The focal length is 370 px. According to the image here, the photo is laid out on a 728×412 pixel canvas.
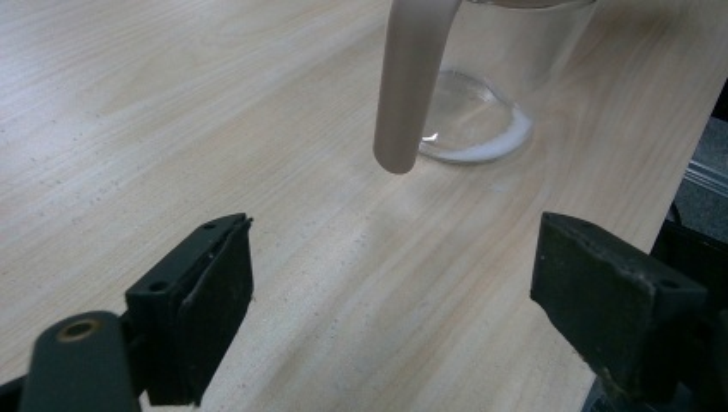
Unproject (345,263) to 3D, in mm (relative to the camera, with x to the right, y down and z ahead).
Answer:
(-7, 22, 146)

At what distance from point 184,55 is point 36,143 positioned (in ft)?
0.292

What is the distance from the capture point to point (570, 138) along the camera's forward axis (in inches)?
7.60

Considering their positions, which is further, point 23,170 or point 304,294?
point 23,170

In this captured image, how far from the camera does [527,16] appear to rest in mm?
126

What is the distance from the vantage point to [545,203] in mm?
168

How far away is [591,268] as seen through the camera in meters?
0.074

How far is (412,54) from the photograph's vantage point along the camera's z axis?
10.8cm

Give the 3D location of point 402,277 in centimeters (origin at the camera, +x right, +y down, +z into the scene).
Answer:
(1.5, 2.7, 14.4)

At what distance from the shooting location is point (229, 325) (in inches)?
3.27

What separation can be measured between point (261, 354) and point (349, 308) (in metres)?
0.034

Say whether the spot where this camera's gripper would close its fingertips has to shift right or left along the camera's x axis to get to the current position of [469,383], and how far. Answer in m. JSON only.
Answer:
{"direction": "right", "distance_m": 0.025}

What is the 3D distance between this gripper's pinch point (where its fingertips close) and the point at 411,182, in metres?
0.062

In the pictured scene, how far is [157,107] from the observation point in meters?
0.193

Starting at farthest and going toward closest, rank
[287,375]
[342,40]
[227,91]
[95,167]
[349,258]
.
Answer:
[342,40] > [227,91] > [95,167] > [349,258] > [287,375]

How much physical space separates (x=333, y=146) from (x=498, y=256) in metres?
0.091

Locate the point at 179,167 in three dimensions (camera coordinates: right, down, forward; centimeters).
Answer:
(-8.5, -1.8, 17.0)

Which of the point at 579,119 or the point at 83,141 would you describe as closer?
the point at 83,141

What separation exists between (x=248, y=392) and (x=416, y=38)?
0.391 ft

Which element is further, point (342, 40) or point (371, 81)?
point (342, 40)

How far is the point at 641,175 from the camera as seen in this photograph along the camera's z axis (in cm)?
18.0

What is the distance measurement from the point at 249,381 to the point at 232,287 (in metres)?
0.053

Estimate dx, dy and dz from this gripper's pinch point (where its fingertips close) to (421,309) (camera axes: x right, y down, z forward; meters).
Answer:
(0.011, 0.031, 0.023)

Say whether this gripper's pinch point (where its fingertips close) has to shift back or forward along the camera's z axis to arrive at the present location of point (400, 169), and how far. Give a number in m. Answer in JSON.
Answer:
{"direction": "forward", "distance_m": 0.029}

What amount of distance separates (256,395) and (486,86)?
0.182m

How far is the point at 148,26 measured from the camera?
0.775ft

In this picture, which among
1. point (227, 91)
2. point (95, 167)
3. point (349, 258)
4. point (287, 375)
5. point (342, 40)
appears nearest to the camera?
point (287, 375)
